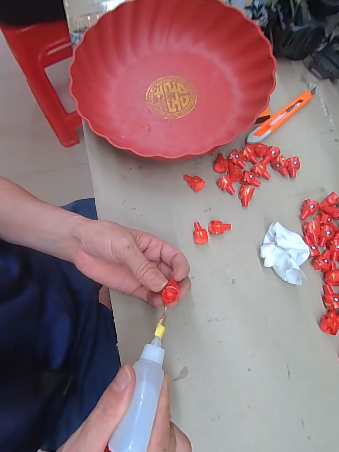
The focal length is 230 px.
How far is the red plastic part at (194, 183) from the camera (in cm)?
29.5
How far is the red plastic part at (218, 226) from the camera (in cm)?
28.0
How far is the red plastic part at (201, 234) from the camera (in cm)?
27.8
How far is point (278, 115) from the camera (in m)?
0.316
